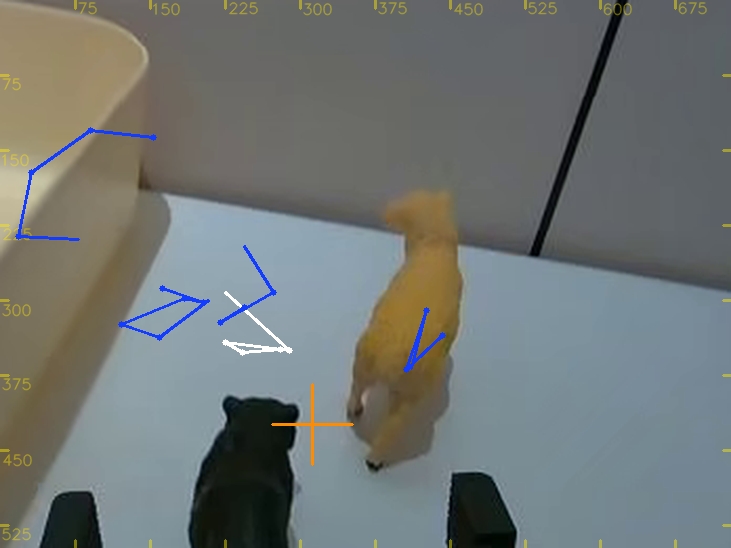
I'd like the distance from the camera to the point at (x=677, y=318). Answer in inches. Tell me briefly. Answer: Around 15.6in.
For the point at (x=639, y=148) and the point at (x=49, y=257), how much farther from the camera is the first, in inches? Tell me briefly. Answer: Close to 5.4in.
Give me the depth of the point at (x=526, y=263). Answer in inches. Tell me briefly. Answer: Approximately 16.2in.
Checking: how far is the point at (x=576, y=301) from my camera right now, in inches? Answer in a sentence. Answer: The point at (x=576, y=301) sits about 15.5in away.
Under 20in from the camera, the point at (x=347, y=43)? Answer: yep
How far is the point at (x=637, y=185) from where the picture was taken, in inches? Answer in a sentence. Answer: The point at (x=637, y=185) sits about 16.0in away.
